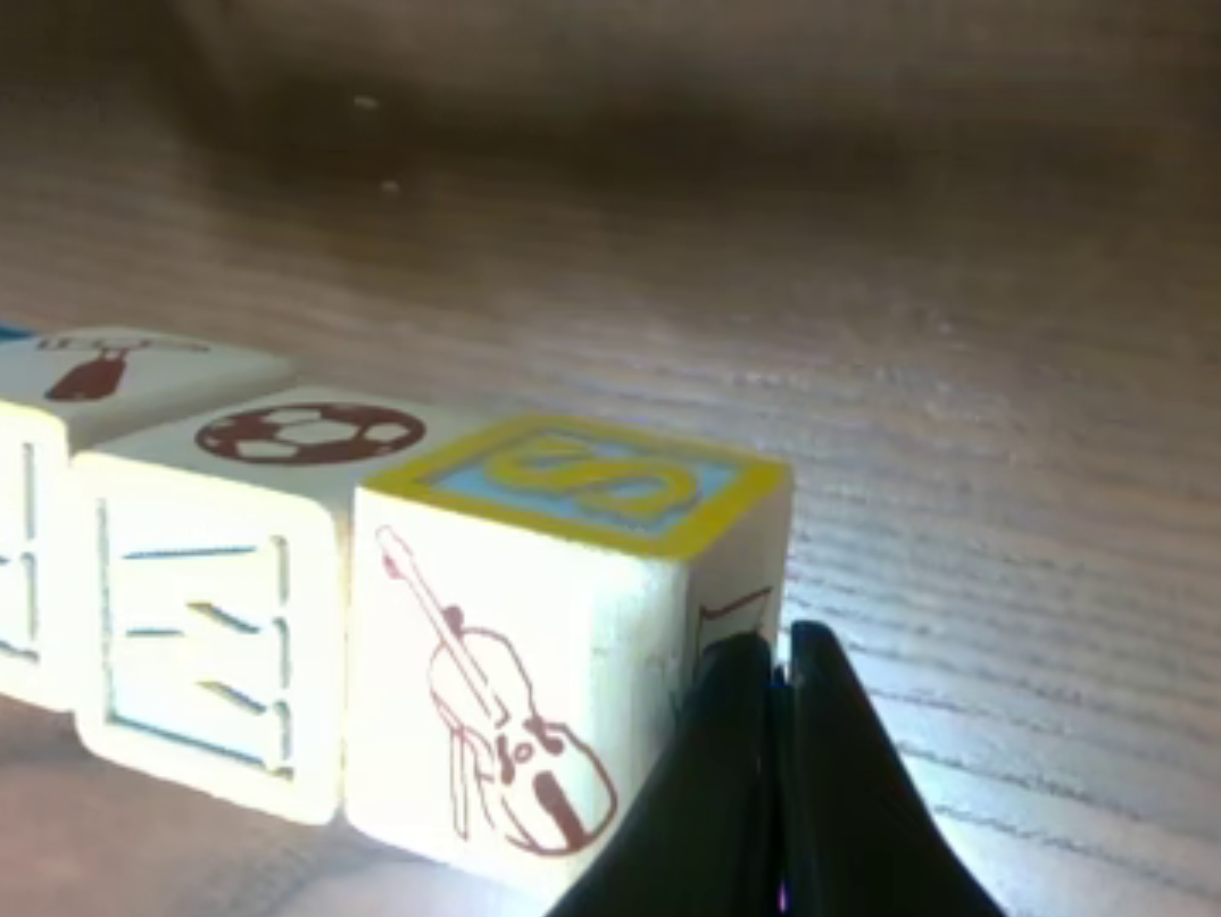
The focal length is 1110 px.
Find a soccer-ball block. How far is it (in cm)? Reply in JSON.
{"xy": [206, 560], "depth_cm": 8.8}
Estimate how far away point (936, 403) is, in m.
0.186
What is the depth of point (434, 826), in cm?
8.5
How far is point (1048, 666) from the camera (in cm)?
18.2
